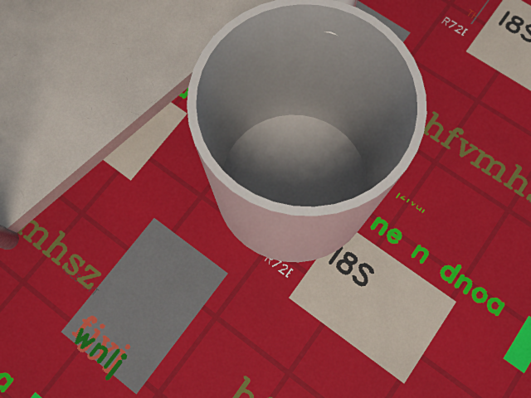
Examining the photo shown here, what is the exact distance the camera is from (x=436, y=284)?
25.1 centimetres

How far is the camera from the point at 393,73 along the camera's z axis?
188mm

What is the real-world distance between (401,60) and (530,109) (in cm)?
13.3

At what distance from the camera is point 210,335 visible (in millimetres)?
245

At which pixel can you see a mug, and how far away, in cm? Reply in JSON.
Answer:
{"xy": [304, 123], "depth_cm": 26.9}

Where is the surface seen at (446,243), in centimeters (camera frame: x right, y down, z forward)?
(8.8, 2.2, 25.6)

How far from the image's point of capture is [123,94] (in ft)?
0.878

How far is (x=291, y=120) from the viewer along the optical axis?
0.884ft

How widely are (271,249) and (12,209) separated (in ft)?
0.416

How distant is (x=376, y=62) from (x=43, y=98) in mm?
170

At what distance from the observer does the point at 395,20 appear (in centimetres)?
28.9

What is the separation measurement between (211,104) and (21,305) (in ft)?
0.452

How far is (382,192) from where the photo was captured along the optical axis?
0.166 metres

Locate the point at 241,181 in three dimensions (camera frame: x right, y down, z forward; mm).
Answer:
(-12, -9, 261)

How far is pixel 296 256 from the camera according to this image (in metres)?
0.238

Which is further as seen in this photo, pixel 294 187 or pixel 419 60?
pixel 419 60

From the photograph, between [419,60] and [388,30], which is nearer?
[388,30]

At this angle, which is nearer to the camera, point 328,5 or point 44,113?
point 328,5
